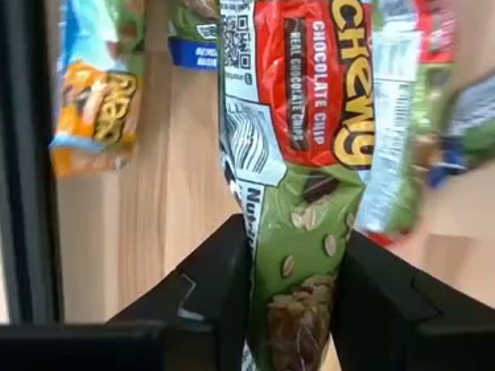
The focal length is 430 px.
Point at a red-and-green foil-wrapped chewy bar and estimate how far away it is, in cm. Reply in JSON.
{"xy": [301, 155], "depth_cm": 7.8}
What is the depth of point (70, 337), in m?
0.04
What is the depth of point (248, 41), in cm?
7.7
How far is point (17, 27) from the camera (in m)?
0.17
